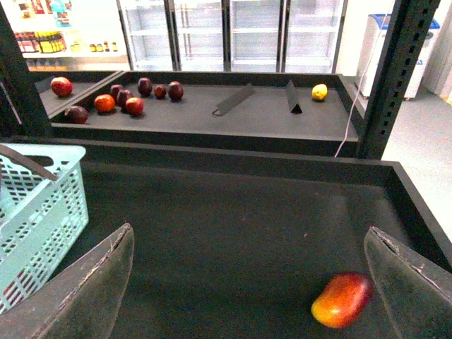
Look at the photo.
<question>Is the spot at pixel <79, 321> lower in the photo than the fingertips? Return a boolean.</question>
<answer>True.</answer>
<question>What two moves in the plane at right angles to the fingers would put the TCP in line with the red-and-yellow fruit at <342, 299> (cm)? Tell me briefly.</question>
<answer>It needs 18 cm to the right and 33 cm down.</answer>
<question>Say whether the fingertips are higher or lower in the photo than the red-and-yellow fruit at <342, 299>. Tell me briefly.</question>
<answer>The fingertips are higher in the photo.</answer>
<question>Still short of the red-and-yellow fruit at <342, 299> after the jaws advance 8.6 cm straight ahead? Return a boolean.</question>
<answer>True</answer>
